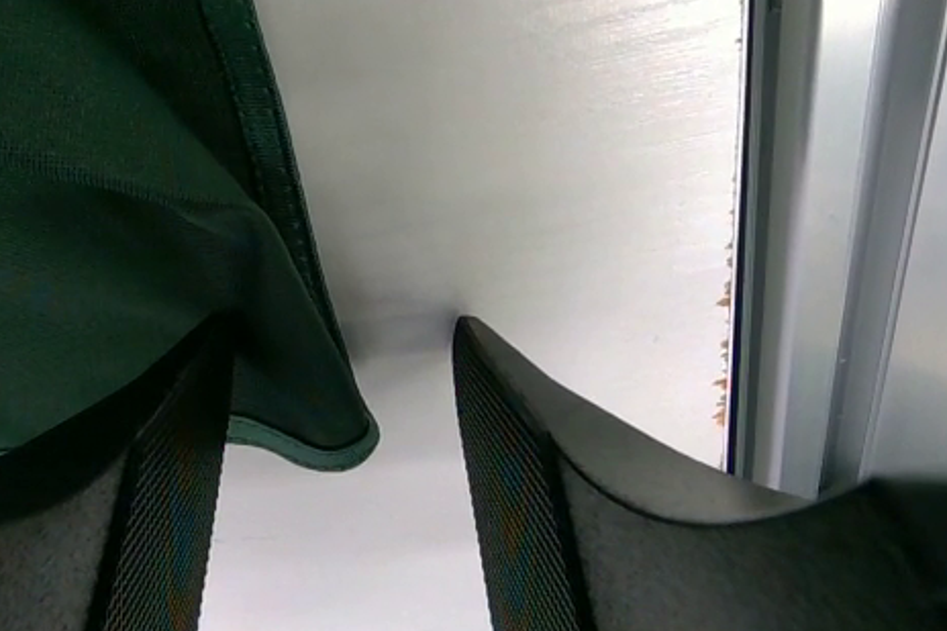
- Report the distance the rail seen at (x=848, y=152) lies ahead of the fingertips along the gripper's heading.
- about 0.9 cm
- Is the gripper pointing at the rail seen at (x=848, y=152) tightly enough, meaning within 4 cm? (yes/no)
- no
